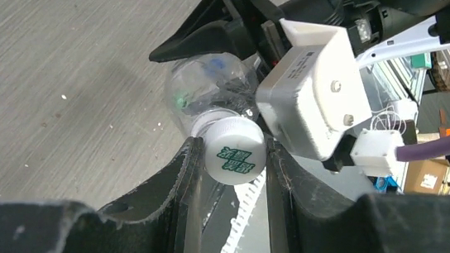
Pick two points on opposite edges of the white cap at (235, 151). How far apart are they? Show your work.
Actual span ≈ 3.1 cm
Edges: (235, 116), (235, 184)
Apparent span = 184 − 116 = 68 px
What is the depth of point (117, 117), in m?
0.398
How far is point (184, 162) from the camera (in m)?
0.106
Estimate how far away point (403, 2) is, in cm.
17.4
